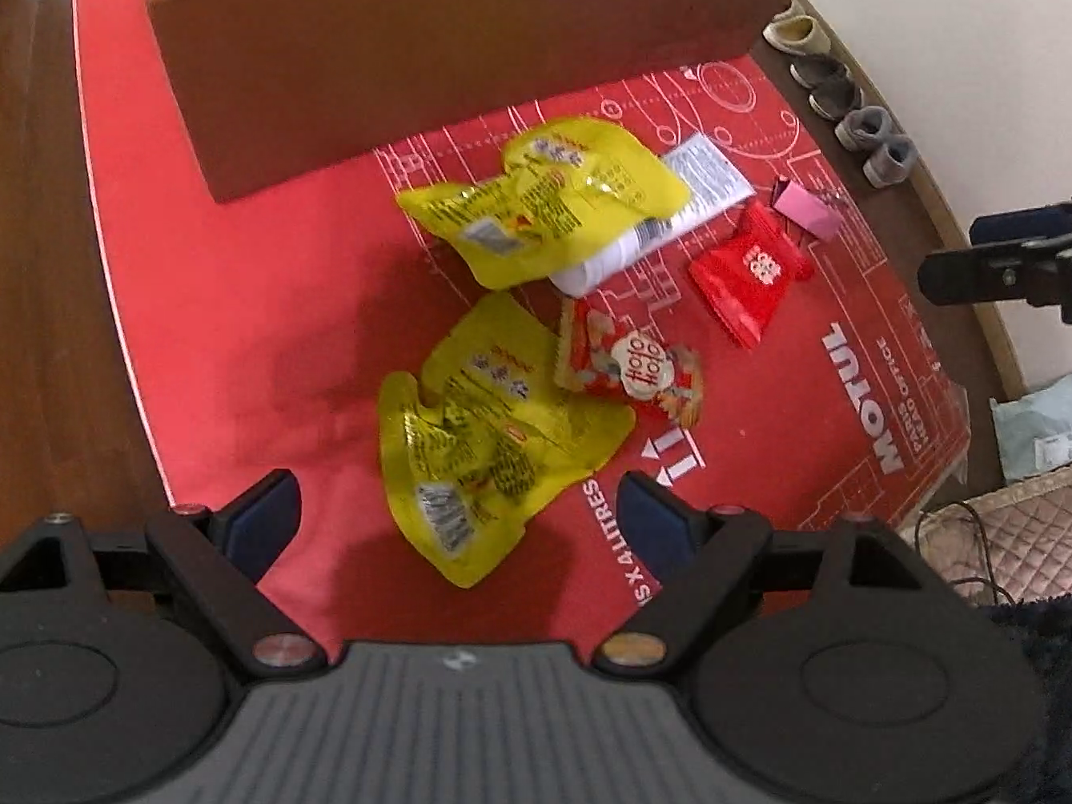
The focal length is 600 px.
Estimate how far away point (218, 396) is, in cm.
21.9
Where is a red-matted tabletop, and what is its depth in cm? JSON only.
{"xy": [327, 273], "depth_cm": 24.2}
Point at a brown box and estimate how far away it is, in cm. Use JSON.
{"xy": [471, 9], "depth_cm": 20.1}
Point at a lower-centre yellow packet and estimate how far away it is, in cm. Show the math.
Position in the image: (487, 441)
Edges: (422, 371), (546, 503)
Span in the image = √((546 - 422)² + (503 - 371)²) = 181 px
Physical span ≈ 6.9 cm
Distance from the camera = focal length × physical span / span in the image = 600 × 6.9 / 181 = 22.9 cm
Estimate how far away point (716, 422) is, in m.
0.245
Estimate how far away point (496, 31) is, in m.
0.220
